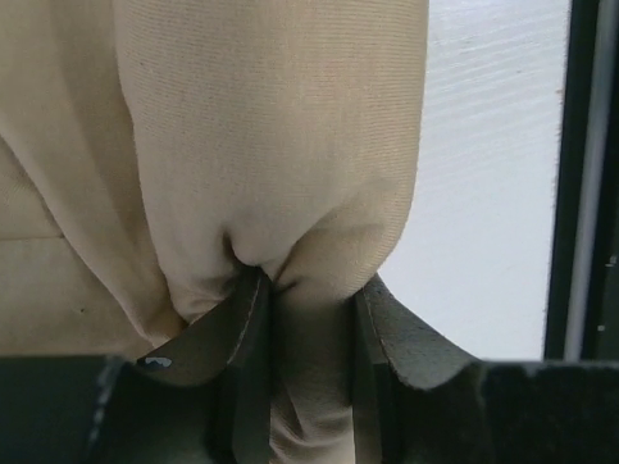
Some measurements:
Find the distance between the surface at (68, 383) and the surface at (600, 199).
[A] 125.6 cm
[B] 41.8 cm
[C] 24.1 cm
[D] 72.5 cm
[C] 24.1 cm
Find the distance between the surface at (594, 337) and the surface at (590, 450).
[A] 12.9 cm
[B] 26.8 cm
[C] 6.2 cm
[B] 26.8 cm
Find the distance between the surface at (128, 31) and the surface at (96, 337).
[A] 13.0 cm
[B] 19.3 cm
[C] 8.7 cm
[C] 8.7 cm
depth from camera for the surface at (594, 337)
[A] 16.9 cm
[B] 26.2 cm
[B] 26.2 cm
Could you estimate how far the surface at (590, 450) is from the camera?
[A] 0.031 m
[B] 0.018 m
[A] 0.031 m
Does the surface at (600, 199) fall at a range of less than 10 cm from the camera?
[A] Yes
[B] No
[B] No
